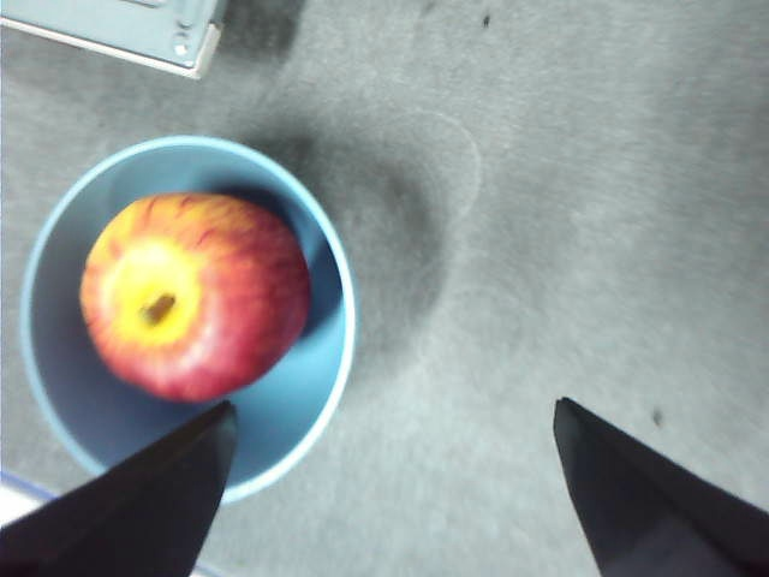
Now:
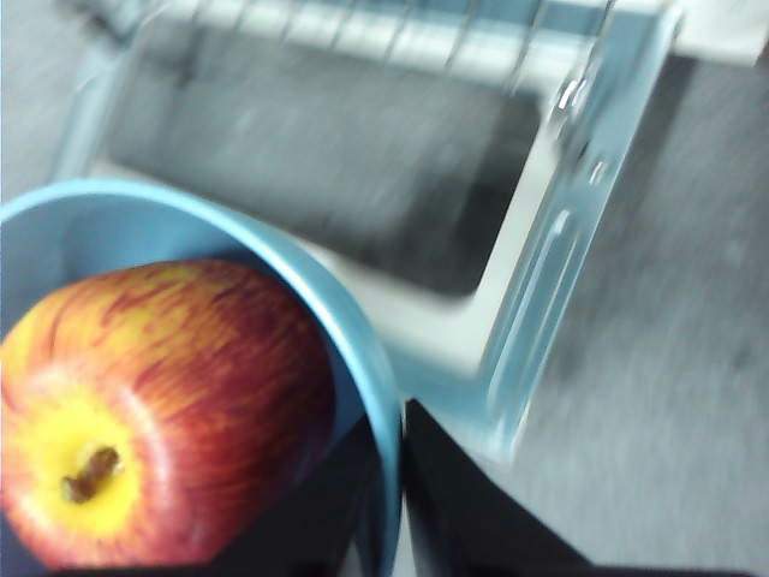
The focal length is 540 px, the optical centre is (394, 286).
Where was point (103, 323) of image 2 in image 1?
moved
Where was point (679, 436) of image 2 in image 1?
[381, 88]
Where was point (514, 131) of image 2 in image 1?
out of view
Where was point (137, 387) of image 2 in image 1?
moved
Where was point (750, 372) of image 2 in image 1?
[438, 16]
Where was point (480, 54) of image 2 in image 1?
out of view
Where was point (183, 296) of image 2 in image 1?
moved
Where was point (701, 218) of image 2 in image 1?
out of view
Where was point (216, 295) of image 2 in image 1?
moved
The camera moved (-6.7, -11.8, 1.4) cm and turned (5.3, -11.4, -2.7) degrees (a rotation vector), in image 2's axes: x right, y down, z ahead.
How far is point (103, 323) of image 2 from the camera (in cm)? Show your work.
In image 1: it moved, so can't triangulate
Depth: about 9.8 cm
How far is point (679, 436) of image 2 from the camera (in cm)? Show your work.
In image 1: (381, 88)
Lens distortion: small
With the camera's turn undone = (381, 88) rotated by (-5.3, 11.4, 2.7) degrees = (496, 142)
Shift in y = 142 - 436 = -294 px
Pixels from centre = 142 - 286 = -144 px
Depth = (focal length * move down - pixels from centre * move ahead) / shift = (540 * (-11.8) - (-144) * 1.4) / (-294) = (-6372 - (-201.6)) / (-294) = -6170.4 / (-294) = 21.0 cm
